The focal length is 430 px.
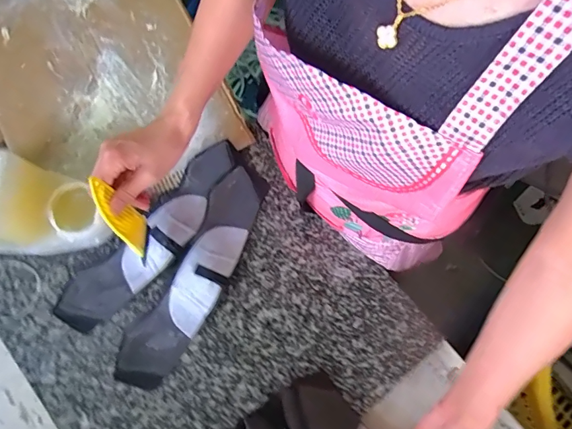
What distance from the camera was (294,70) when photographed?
11.77 inches

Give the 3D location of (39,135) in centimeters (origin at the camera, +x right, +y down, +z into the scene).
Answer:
(-34.9, -11.2, 60.7)

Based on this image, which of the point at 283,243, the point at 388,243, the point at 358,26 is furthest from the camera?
the point at 283,243

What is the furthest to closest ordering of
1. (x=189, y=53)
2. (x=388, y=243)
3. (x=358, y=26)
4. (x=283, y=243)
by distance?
(x=283, y=243) > (x=388, y=243) > (x=189, y=53) > (x=358, y=26)

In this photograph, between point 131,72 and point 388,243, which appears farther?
point 131,72

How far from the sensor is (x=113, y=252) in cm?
58.5

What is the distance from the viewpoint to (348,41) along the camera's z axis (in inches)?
11.12

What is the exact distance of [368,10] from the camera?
264mm

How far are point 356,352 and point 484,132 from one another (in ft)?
1.264

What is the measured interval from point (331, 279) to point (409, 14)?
0.395 meters

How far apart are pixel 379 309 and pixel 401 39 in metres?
0.396

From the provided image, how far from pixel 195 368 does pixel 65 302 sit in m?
0.192

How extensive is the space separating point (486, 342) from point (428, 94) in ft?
1.056

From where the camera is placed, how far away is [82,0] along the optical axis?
662 mm

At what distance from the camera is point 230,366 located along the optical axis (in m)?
0.553

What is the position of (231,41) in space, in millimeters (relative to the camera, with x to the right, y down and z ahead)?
(-61, -196, 482)

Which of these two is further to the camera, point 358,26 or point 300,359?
point 300,359

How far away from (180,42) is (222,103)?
0.124 meters

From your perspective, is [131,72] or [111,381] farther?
[131,72]

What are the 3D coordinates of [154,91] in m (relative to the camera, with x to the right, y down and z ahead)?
(-0.196, -0.184, 0.639)

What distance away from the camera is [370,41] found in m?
0.274

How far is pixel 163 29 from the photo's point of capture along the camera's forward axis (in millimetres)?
659

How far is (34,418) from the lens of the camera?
54.8 centimetres
